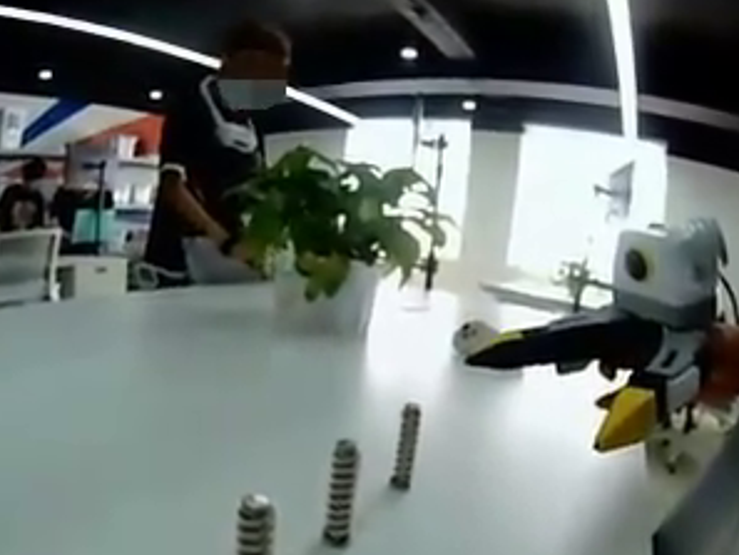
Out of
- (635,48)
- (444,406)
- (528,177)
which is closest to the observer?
(444,406)

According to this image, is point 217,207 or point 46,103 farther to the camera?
point 46,103

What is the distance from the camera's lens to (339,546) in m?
0.258

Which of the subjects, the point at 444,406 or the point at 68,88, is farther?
the point at 68,88

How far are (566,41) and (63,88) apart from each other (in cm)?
462.1

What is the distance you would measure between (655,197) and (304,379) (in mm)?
5063

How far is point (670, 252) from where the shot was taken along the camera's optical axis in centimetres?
31.8

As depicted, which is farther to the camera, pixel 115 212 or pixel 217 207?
pixel 115 212

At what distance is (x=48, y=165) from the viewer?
3.980 m

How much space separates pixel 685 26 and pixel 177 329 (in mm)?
4215

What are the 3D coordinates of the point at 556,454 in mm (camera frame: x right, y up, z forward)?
(172, -154, 437)

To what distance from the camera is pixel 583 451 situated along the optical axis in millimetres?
452

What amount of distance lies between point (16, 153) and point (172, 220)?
3.726 metres

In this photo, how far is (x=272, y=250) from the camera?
921mm

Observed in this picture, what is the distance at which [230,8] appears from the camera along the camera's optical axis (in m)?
4.196

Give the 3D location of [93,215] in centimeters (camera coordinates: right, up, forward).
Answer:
(-204.7, 57.9, 358.8)

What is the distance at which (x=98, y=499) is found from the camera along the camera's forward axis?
27.1 cm

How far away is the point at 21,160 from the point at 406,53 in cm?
376.5

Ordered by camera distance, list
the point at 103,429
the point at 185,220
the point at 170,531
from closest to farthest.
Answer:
1. the point at 170,531
2. the point at 103,429
3. the point at 185,220

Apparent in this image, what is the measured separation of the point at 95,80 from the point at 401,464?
5.476 m

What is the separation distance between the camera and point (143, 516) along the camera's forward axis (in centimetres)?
26.0

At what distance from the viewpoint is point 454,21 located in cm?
425.0

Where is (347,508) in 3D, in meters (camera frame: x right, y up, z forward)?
(-0.012, -0.122, 0.259)
